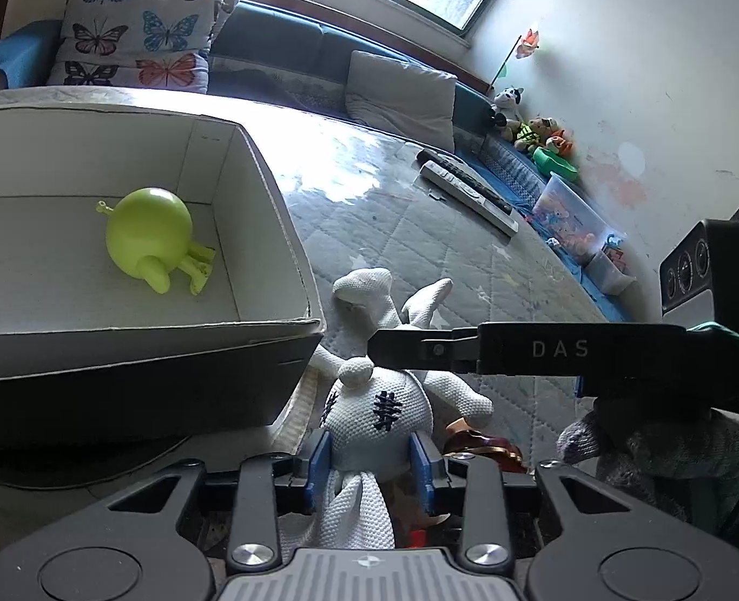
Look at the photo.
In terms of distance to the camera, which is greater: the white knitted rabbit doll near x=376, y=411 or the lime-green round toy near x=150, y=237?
the lime-green round toy
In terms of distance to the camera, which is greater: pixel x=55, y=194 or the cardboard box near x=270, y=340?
pixel x=55, y=194
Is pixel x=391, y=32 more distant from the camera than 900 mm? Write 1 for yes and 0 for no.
1
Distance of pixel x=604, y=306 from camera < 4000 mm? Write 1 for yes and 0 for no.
1
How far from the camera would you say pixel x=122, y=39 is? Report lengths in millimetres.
965 mm
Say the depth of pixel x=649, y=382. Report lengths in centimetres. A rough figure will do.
13 cm
